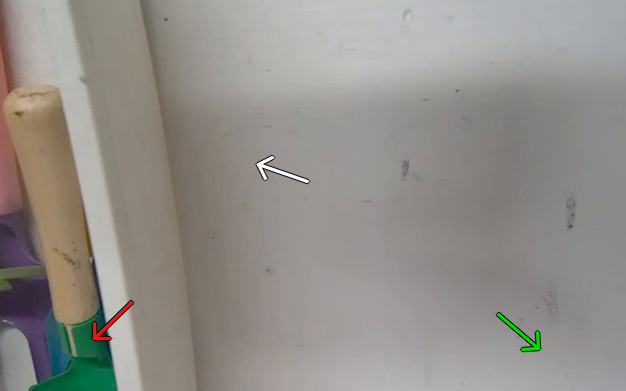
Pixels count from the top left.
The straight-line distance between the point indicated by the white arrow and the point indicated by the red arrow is 10.4cm.
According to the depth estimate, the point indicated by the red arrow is 22.6cm from the camera.
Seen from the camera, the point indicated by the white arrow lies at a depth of 21.2cm.
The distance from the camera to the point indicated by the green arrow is 20.3cm.
